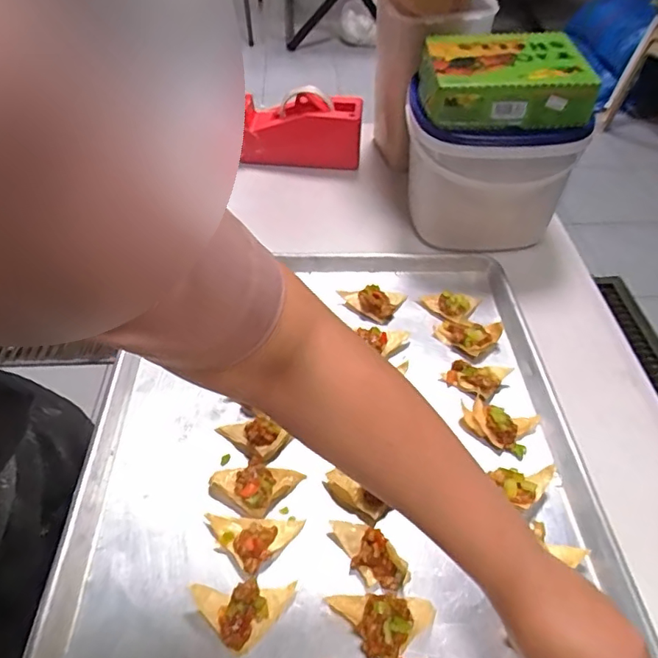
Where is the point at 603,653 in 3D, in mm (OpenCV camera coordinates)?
(158, 188, 305)

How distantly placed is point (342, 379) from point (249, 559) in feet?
0.745

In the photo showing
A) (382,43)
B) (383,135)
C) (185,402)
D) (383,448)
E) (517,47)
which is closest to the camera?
(383,448)

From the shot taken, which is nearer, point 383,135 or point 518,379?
point 518,379

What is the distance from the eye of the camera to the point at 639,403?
57.3 cm

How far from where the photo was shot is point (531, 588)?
12.39 inches

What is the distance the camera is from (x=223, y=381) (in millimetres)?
302

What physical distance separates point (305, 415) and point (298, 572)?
204mm

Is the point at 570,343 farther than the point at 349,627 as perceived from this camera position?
Yes

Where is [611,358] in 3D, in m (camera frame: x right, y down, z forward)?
(0.324, 0.034, 0.607)

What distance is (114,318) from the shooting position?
0.240m

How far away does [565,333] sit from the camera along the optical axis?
64.2 centimetres

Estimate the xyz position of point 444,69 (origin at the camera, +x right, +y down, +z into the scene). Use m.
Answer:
(0.141, -0.315, 0.641)

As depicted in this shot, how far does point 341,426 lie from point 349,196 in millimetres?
638

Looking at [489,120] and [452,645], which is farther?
[489,120]

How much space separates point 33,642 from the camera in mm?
397

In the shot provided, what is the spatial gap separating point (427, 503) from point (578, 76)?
555 mm

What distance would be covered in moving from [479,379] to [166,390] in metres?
0.342

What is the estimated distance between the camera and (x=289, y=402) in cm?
30.5

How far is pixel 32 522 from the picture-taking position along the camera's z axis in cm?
43.3

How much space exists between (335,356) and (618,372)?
17.39 inches

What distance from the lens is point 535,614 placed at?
31.5 cm

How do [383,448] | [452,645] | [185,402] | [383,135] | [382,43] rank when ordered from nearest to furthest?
[383,448] < [452,645] < [185,402] < [382,43] < [383,135]
